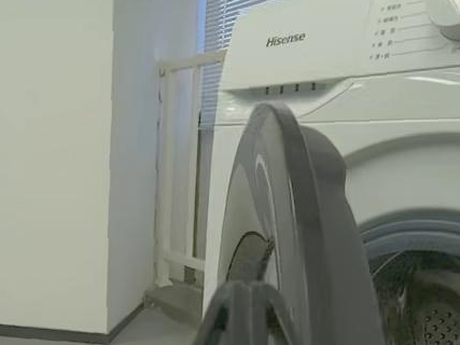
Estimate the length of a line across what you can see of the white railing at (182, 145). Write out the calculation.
Actual span ≈ 88.3 cm
Opposite edges: (169, 284), (192, 56)
Apparent span = √((192 - 169)² + (284 - 56)²) = 229 px
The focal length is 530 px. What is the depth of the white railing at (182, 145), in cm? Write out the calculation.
Depth = focal length × actual span / apparent span = 530 × 88.3 / 229 = 204.4 cm
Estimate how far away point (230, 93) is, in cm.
57.4
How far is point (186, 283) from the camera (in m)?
2.071
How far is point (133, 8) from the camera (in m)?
1.763
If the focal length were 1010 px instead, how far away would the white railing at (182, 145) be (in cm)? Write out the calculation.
Depth = focal length × actual span / apparent span = 1010 × 88.3 / 229 = 389.4 cm
